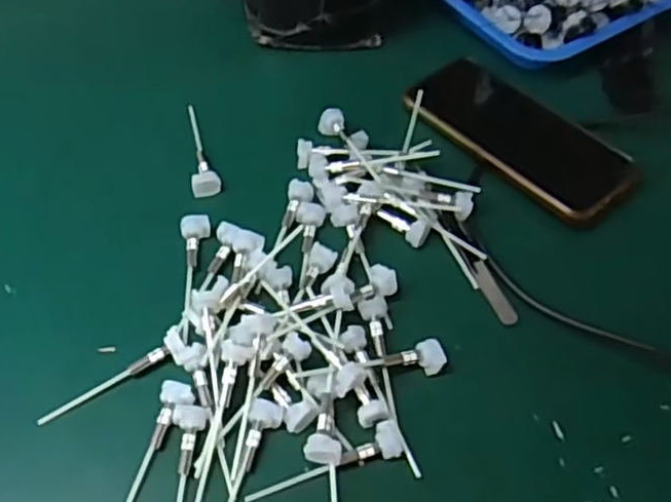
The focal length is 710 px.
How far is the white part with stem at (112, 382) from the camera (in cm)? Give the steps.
Opposite edges: (40, 425), (169, 348)
Real size ≈ 8.4 cm
Apparent size = √((169 − 40)² + (425 − 348)²) = 150 px
Depth = focal length × real size ÷ apparent size = 710 × 8.4 ÷ 150 = 39.8 cm
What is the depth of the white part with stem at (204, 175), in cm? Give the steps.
Opposite edges: (192, 105), (197, 198)
Real size ≈ 6.6 cm
Apparent size = √((197 − 192)² + (198 − 105)²) = 93 px
Depth = focal length × real size ÷ apparent size = 710 × 6.6 ÷ 93 = 50.4 cm
